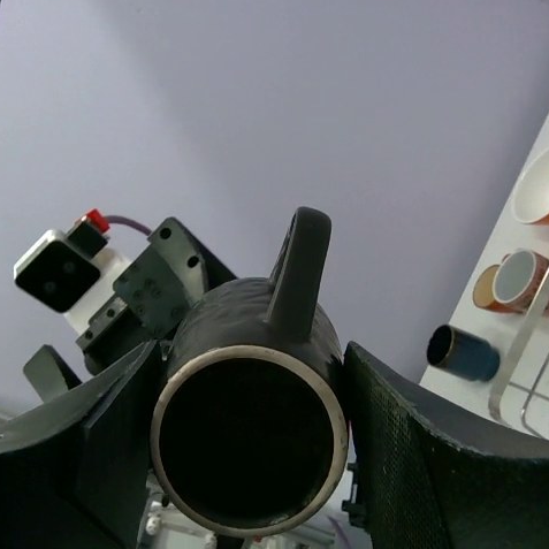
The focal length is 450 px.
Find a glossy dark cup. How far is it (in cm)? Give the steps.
Location: (250, 431)
Endpoints: (167, 382), (337, 367)
Apparent span = √((337 - 167)² + (382 - 367)²) = 171 px
Real span ≈ 4.4 cm
Distance = focal length × real span / apparent span = 450 × 4.4 / 171 = 11.6 cm
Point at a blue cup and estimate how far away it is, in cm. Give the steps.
Location: (457, 352)
Endpoints: (456, 374), (471, 335)
Apparent span = √((471 - 456)² + (374 - 335)²) = 42 px
Real span ≈ 5.7 cm
Distance = focal length × real span / apparent span = 450 × 5.7 / 42 = 61.1 cm
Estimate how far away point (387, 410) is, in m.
0.093
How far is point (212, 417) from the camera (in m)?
0.125
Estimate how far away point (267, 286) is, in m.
0.163
